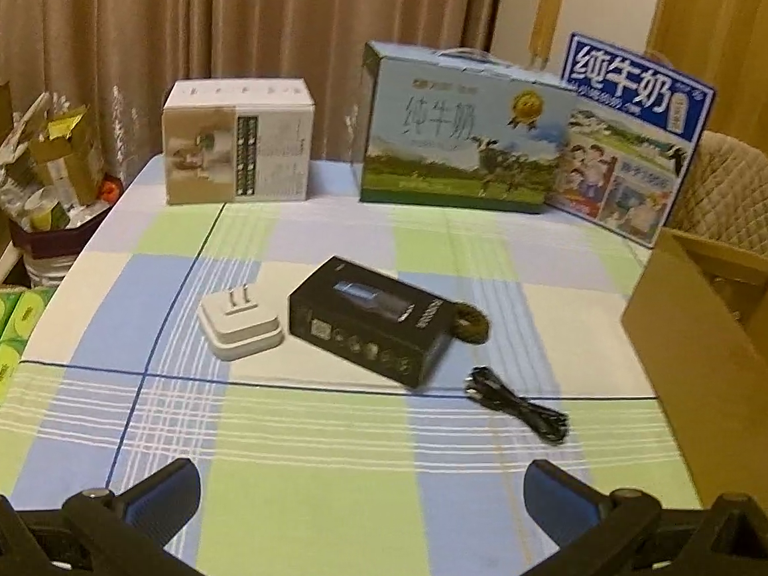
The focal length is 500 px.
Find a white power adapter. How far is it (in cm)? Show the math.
Pixel: (237, 325)
Opposite edges: (204, 332), (273, 310)
Apparent size = sqrt((273 - 204)^2 + (332 - 310)^2) = 72 px
Actual size: about 6.2 cm
Depth = focal length * actual size / apparent size = 500 * 6.2 / 72 = 43.1 cm
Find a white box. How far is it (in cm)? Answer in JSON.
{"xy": [234, 136], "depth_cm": 53.6}
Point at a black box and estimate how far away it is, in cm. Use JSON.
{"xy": [370, 319], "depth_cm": 39.8}
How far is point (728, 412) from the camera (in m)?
0.32
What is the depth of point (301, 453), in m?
0.35
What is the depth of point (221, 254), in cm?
51.8
